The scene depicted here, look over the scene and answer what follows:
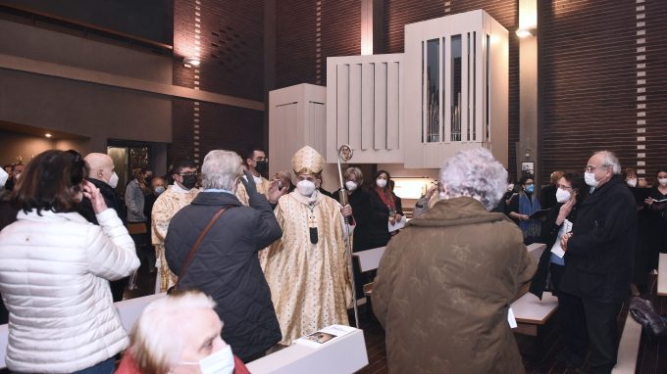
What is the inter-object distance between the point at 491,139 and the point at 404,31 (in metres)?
2.52

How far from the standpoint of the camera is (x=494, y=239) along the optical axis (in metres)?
1.69

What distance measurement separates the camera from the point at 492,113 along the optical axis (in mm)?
7777

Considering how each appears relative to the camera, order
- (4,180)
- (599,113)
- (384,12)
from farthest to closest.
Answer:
(384,12), (599,113), (4,180)

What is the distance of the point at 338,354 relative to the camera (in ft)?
7.15

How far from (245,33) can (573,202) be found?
9090 mm

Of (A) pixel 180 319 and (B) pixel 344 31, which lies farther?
(B) pixel 344 31

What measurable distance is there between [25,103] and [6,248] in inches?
303

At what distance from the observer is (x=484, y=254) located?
1.69 m

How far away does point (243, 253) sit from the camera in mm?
2324

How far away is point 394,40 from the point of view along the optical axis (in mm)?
9750

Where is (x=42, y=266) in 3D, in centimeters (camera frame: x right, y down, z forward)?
(-95, 26, 175)

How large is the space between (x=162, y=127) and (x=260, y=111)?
2.47 metres

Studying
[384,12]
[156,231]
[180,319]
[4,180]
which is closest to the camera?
[180,319]

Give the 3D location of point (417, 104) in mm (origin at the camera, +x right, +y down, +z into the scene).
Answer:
(1293, -1277, 8289)

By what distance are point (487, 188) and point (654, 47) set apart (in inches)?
276

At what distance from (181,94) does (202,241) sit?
857cm

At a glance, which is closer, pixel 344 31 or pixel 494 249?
pixel 494 249

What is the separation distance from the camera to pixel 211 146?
1077cm

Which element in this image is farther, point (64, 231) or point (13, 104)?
point (13, 104)

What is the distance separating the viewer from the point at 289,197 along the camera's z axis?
3.38 metres

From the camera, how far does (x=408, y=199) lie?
914 centimetres

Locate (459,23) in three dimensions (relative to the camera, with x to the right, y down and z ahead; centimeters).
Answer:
(185, -242, 791)
